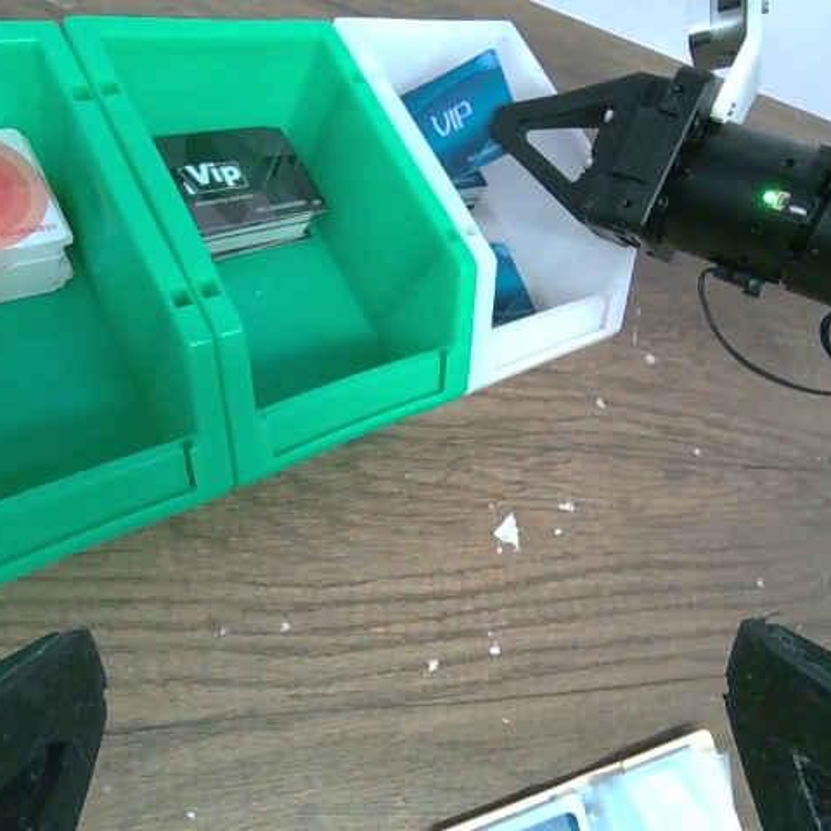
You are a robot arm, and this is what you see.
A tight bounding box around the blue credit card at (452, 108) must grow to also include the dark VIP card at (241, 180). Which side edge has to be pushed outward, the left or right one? left
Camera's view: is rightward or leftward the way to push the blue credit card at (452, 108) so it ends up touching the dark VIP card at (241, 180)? leftward
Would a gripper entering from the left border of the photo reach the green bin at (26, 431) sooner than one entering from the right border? yes
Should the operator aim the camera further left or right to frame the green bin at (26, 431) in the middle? left
